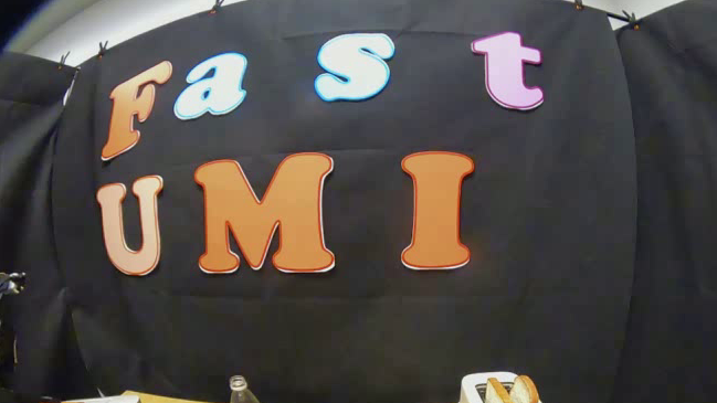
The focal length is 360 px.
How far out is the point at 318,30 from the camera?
0.863 metres

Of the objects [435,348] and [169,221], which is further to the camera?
[169,221]

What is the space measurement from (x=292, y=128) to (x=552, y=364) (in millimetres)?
963

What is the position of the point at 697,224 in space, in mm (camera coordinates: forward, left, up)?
(518, -740, -5)

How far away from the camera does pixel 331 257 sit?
0.806m

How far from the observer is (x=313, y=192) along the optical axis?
81.8cm

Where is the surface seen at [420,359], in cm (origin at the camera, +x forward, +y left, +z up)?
(77.0, -14.1, -43.5)

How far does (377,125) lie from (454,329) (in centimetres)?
58.6

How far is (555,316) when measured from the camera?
74.6cm

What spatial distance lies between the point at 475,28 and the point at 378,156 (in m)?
0.495

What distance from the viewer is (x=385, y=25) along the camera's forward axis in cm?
84.8

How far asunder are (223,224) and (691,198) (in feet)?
3.683

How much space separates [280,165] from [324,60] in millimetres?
325

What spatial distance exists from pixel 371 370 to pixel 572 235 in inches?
25.32

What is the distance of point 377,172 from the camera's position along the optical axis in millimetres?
812

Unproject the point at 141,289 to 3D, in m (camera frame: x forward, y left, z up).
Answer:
(0.864, 0.649, -0.234)

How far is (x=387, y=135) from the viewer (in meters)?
0.818

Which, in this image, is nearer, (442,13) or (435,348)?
(435,348)

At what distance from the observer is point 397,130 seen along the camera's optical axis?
0.817 meters

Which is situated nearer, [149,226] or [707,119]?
[707,119]

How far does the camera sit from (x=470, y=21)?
0.829 m
